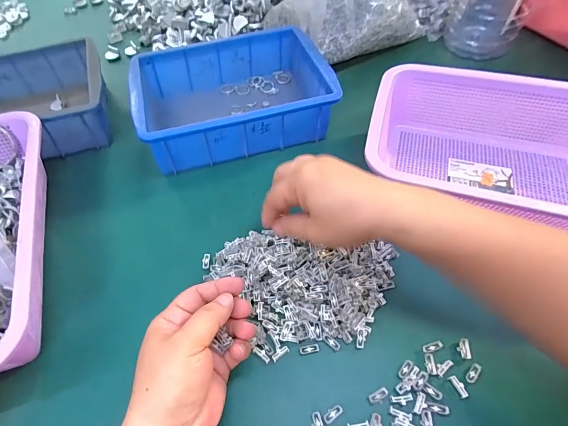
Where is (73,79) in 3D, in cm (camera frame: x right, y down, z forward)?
(-33.3, -21.0, 51.0)

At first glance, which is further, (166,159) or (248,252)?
(166,159)

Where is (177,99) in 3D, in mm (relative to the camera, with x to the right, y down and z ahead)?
(-164, -174, 512)

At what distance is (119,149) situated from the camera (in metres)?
0.452

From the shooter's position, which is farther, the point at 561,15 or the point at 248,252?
the point at 561,15

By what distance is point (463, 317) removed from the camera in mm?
326

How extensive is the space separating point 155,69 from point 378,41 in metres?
0.334

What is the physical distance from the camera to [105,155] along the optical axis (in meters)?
0.445

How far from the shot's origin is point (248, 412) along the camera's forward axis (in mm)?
281

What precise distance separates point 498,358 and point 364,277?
0.399 feet

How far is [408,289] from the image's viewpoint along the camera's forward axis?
343 millimetres

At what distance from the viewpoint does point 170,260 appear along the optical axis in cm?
36.0

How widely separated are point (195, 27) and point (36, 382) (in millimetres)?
544

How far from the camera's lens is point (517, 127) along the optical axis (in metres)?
0.454

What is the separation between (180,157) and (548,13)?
0.594 metres

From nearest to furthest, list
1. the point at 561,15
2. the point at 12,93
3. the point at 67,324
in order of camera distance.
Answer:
the point at 67,324, the point at 12,93, the point at 561,15

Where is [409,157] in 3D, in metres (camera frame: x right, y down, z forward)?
(0.153, -0.069, 0.448)

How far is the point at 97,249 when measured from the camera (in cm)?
36.6

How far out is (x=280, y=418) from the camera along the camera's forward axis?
0.281m

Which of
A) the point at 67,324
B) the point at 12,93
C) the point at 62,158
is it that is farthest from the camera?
the point at 12,93

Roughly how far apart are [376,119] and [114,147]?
0.339m

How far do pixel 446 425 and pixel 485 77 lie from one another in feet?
1.226

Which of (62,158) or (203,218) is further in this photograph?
(62,158)
